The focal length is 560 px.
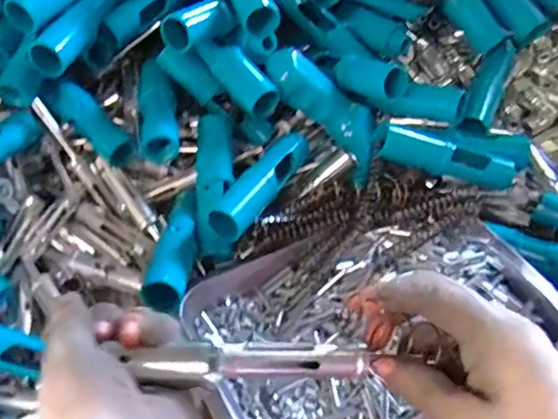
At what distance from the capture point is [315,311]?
415mm

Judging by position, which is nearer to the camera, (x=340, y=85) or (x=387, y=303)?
(x=387, y=303)

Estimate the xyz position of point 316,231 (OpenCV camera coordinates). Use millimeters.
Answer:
(30, 18, 450)

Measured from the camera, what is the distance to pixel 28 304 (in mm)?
443

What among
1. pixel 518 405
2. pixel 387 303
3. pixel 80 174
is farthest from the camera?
pixel 80 174

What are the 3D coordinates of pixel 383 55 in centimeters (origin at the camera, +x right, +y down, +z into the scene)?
(10.1, -14.9, 54.8)

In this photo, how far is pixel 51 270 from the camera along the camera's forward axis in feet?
1.51

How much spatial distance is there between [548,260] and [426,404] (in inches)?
8.63

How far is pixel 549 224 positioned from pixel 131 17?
39.7 cm

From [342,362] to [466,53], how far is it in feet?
1.42

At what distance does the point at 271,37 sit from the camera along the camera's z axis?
48.6cm

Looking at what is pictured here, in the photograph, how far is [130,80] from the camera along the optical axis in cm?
50.8

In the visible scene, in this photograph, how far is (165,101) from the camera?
0.46 metres

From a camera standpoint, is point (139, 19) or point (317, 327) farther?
point (139, 19)

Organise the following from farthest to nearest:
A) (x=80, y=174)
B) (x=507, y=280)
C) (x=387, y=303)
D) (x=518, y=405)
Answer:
(x=80, y=174)
(x=507, y=280)
(x=387, y=303)
(x=518, y=405)

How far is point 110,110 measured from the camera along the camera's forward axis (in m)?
0.50

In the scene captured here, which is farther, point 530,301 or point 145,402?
point 530,301

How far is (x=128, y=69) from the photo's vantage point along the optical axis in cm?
51.4

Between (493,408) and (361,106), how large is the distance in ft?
0.99

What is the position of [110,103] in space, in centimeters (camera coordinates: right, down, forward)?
(-15.1, -9.5, 49.8)

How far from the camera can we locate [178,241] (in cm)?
42.0

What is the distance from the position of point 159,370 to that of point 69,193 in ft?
0.79

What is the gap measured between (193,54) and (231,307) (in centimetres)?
21.8
